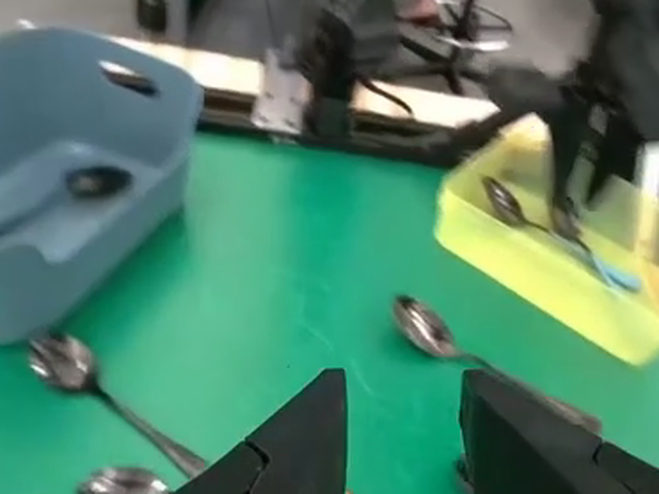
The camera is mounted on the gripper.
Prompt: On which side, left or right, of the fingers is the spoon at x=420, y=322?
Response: right

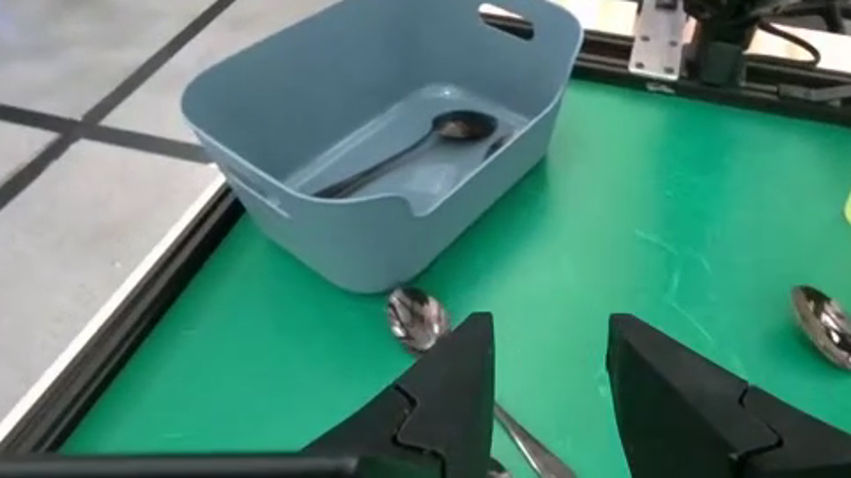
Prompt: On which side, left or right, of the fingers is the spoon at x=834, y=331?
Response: right

